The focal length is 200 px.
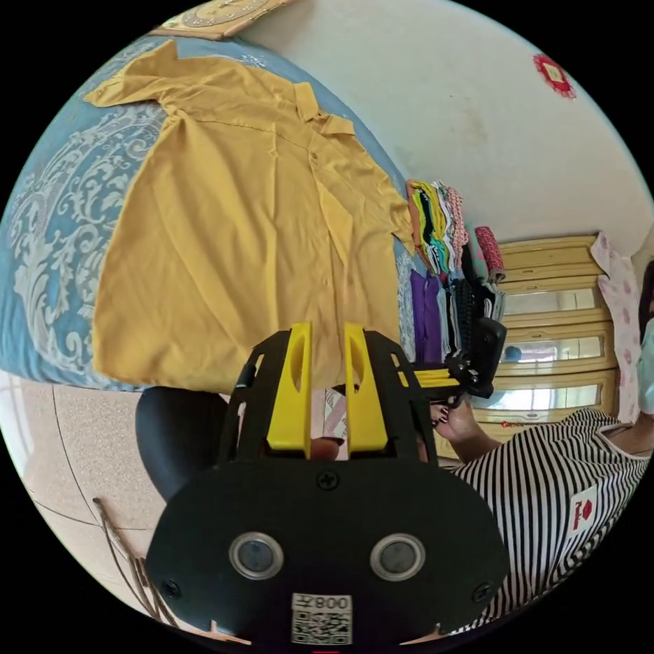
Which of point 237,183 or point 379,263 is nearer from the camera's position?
point 237,183

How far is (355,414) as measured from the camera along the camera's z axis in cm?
7.0

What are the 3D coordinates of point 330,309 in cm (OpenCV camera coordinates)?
(0.7, -3.6, 41.3)

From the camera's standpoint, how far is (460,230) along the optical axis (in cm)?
81.5

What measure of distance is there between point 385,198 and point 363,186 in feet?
0.497

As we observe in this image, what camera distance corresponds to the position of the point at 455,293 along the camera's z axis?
123.9 centimetres

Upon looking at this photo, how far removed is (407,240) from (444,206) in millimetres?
378

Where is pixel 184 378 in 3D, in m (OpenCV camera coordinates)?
(-0.171, 0.061, 0.195)

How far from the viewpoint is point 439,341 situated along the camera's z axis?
3.434 ft

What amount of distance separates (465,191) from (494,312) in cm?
91.3

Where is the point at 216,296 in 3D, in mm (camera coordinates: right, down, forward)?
(-144, -40, 231)

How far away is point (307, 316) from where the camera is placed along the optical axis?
35.8 centimetres

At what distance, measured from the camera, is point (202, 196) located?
0.225 m

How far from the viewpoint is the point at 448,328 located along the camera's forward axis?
119.4cm

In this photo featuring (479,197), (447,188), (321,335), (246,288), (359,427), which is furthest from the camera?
(479,197)

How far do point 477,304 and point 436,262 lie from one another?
43.5cm

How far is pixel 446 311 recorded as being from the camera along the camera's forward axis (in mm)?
1227

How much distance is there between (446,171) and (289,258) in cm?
140.5

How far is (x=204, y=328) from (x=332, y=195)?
0.459m

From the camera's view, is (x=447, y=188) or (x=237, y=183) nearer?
(x=237, y=183)

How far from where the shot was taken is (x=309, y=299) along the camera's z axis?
0.370 m

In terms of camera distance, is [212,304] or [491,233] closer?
[212,304]

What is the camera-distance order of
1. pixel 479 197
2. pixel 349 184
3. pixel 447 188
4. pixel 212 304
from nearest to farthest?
pixel 212 304, pixel 349 184, pixel 447 188, pixel 479 197
